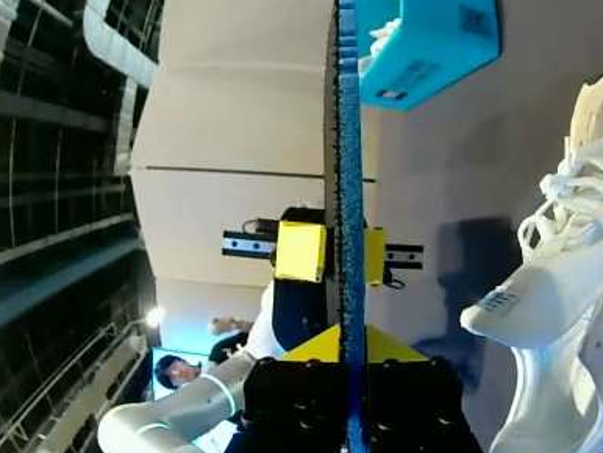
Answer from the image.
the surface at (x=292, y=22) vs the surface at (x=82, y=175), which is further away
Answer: the surface at (x=82, y=175)
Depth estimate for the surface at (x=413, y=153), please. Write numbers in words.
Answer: sixty-four centimetres
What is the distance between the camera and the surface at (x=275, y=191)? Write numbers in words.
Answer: one hundred seventy-one centimetres
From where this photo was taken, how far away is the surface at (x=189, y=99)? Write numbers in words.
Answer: one hundred sixty-seven centimetres
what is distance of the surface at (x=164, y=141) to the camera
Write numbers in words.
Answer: one hundred sixty-four centimetres
